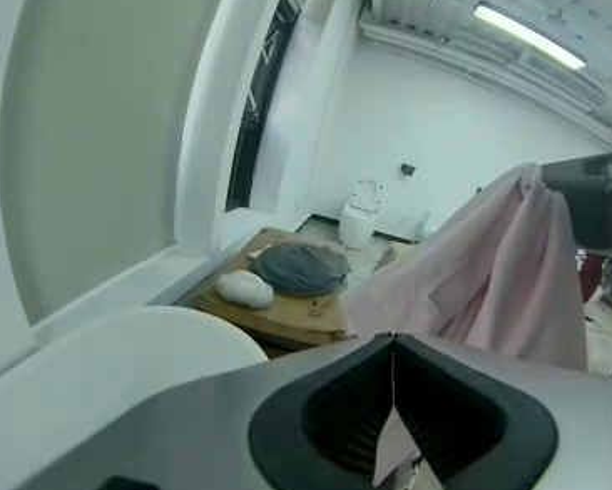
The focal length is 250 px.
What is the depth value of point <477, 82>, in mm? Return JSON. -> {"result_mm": 2532}
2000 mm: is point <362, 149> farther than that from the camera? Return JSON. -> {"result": true}
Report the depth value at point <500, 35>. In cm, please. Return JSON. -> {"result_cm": 178.9}
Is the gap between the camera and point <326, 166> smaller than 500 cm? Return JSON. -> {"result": true}
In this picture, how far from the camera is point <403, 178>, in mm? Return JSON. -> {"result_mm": 3206}
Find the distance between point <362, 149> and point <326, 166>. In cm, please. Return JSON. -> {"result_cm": 52.8}
